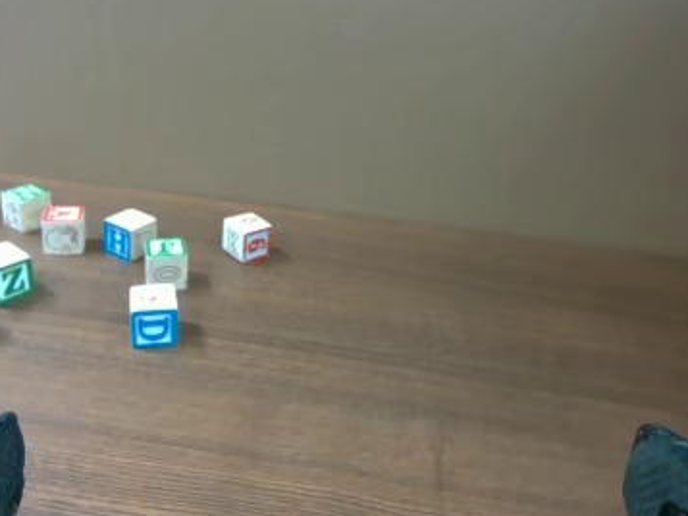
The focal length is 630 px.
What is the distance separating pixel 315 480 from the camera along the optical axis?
32.6 cm

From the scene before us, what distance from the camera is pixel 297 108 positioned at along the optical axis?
22.92 inches

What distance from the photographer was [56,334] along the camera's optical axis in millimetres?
404

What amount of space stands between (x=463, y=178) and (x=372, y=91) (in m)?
0.124

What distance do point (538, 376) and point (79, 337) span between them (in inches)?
11.92

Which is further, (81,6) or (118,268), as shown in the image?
(81,6)

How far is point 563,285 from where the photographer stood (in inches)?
21.31

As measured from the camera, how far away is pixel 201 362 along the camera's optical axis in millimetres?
397

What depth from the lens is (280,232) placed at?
570 millimetres

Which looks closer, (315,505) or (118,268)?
(315,505)

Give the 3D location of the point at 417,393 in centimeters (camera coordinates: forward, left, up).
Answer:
(39.5, -4.5, -8.4)

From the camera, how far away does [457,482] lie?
1.102 ft

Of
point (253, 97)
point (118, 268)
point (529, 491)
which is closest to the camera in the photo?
point (529, 491)

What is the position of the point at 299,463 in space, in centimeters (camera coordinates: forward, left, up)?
(33.5, 2.4, -10.8)

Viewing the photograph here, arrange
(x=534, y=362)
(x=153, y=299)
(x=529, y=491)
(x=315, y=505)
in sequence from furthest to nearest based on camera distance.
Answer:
(x=534, y=362), (x=153, y=299), (x=529, y=491), (x=315, y=505)

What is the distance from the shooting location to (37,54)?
22.17 inches

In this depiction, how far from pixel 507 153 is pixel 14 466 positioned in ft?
1.834

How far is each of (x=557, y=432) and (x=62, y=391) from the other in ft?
0.952

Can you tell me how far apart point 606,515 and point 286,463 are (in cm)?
16.6

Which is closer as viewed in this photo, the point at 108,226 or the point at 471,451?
the point at 471,451

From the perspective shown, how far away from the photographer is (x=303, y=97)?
57.7 centimetres

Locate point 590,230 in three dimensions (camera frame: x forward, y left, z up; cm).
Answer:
(63.2, -24.6, 2.9)

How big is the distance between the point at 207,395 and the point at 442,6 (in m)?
0.380
